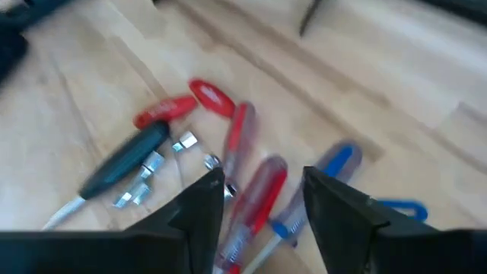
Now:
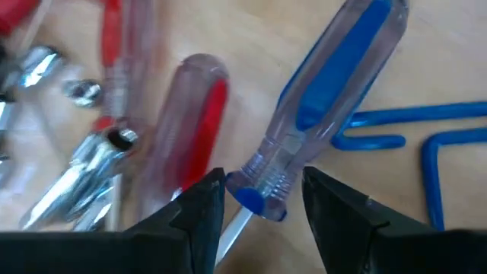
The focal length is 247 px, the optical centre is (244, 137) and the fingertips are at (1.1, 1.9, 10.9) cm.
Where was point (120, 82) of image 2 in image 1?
[231, 160]
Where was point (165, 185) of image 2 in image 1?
[247, 222]
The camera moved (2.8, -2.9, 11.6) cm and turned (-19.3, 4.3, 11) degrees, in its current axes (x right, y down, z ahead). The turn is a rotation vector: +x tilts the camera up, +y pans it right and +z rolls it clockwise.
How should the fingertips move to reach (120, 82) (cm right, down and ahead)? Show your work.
Match in image 1: (231, 160)
Lens distortion: small
Without the rotation = (231, 160) rotated by (19.3, -4.3, -11) degrees = (208, 80)
Parallax in x = 208 − 120 = 88 px
Pixels from centre = 208 − 244 = -36 px
Depth = (focal length × move right − pixels from centre × move ahead) ÷ parallax = (247 × 2.8 − (-36) × 11.6) ÷ 88 = (691.6 − (-417.6)) ÷ 88 = 1109.2 ÷ 88 = 12.6 cm
Right of the camera = (x − centre x) × depth ÷ focal length = (120 − 244) × 12.6 ÷ 247 = -6.3 cm
Down from the camera = (y − centre y) × depth ÷ focal length = (82 − 137) × 12.6 ÷ 247 = -2.8 cm
From the fingertips = (right, down, depth) − fingertips = (-6.3, -2.8, 12.6) − (1.1, 1.9, 10.9) = (-7.4, -4.7, 1.7) cm
Between the fingers? no
